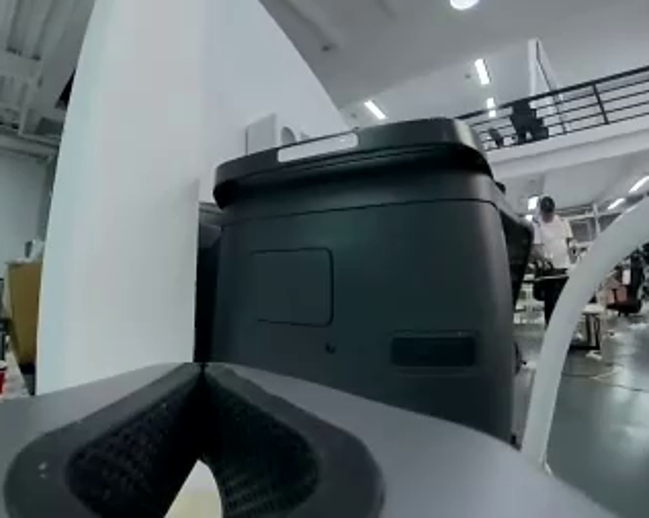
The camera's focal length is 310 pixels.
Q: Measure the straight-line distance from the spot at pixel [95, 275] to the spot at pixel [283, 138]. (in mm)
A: 1886 millimetres
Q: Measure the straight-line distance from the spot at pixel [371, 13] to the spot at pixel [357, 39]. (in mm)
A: 664 millimetres
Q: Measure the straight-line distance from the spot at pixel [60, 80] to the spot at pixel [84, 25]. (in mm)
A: 773 millimetres
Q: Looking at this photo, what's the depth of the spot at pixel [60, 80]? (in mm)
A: 1632 millimetres
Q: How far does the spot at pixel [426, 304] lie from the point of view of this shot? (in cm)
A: 48.8 centimetres
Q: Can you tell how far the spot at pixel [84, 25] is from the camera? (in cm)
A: 121.9 centimetres
